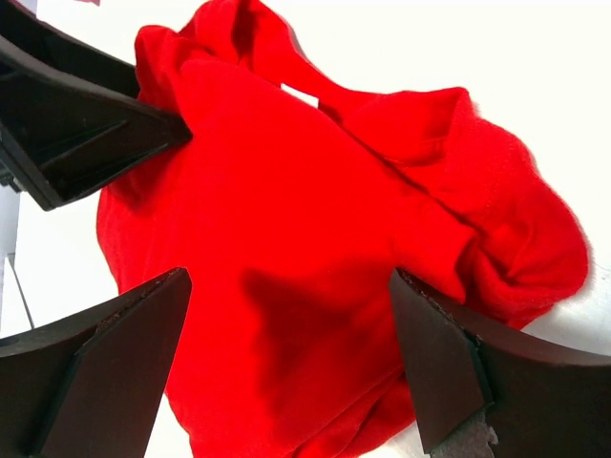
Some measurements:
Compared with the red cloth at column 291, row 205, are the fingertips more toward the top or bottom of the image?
bottom

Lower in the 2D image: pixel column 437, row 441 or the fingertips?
pixel column 437, row 441

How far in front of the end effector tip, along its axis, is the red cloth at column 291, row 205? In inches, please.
~1.2 in

